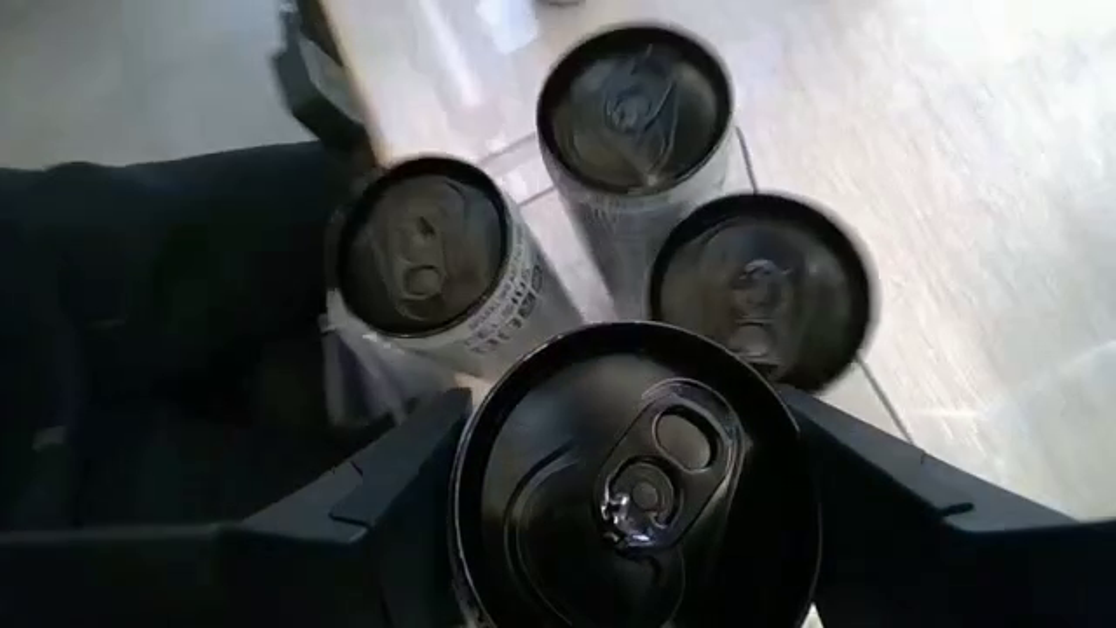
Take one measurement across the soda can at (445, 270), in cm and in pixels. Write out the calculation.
True size: about 5.2 cm
Edge pixels: (365, 322), (522, 221)
Size in the image = sqrt((522 - 365)^2 + (322 - 221)^2) = 187 px
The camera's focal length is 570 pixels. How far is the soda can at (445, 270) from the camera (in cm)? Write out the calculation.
Distance = focal length * true size / size in the image = 570 * 5.2 / 187 = 15.9 cm
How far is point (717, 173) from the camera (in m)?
0.156
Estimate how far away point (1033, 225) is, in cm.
28.4
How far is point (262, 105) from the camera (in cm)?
141.8
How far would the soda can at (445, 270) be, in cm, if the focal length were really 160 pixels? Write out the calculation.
Distance = focal length * true size / size in the image = 160 * 5.2 / 187 = 4.4 cm
